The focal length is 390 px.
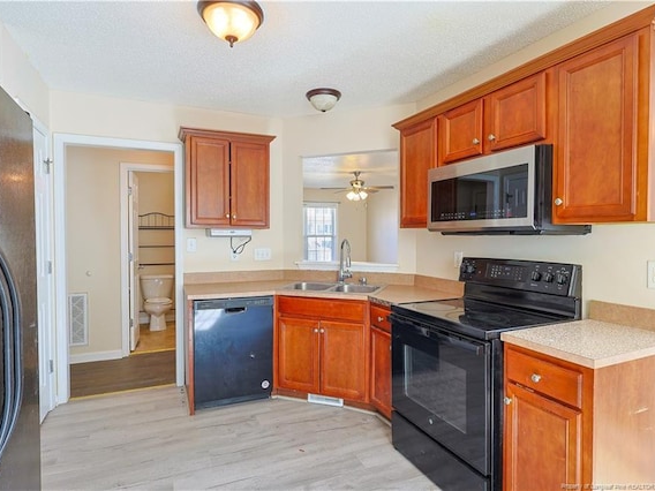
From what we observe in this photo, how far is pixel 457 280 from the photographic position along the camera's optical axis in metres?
2.92

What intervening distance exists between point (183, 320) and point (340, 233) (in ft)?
12.1

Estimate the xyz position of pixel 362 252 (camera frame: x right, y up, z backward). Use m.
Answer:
(0.52, -0.11, -5.90)

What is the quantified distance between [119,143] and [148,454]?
232cm

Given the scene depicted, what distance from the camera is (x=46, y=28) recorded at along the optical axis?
6.84 ft

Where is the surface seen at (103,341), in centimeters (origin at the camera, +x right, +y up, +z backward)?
(-230, -99, -398)

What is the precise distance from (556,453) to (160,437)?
88.0 inches

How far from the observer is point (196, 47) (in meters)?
2.30

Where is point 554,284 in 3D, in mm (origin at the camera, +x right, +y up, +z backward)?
(1201, -205, -2133)

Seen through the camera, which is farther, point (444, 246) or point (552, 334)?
point (444, 246)

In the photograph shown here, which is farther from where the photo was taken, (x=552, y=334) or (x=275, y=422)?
(x=275, y=422)

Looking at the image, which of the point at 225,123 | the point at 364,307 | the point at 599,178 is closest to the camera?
the point at 599,178

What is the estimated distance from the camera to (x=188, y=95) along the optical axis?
10.1ft

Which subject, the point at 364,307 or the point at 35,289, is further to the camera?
the point at 364,307

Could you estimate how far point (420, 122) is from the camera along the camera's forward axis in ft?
9.09

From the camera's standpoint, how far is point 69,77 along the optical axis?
2.73 metres

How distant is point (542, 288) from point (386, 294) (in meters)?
1.01

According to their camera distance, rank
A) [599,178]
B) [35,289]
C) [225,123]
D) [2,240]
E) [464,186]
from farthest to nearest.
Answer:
1. [225,123]
2. [464,186]
3. [599,178]
4. [35,289]
5. [2,240]

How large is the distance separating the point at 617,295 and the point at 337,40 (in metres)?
1.96

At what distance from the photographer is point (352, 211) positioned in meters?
6.46

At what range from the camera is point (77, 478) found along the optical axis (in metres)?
2.08

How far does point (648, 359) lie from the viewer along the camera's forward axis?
1.60 m

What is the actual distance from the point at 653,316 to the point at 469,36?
1.69m
